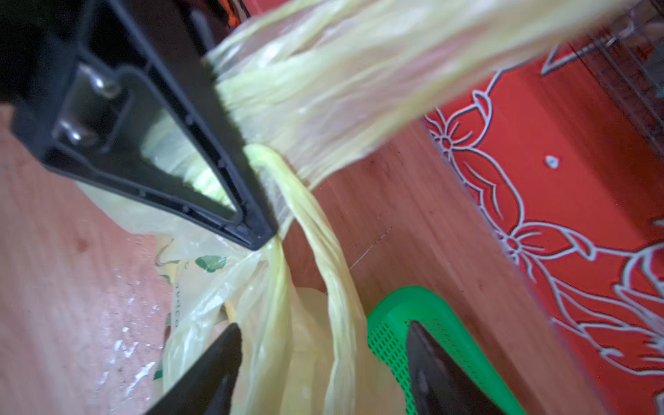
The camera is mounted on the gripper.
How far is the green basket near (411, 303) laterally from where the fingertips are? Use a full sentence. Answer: The off-center distance of the green basket from the gripper centerline is 0.115 m right.
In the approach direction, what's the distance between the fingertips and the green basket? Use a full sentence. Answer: Projected onto the approach axis, the distance from the fingertips to the green basket comes to 0.163 m.
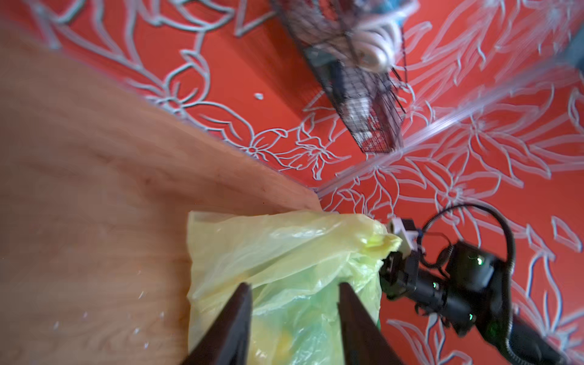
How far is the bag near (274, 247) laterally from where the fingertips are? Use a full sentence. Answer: The off-center distance of the bag from the gripper centerline is 0.022 m left.
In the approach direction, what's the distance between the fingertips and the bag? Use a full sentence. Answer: Projected onto the approach axis, the distance from the fingertips to the bag comes to 0.101 m.
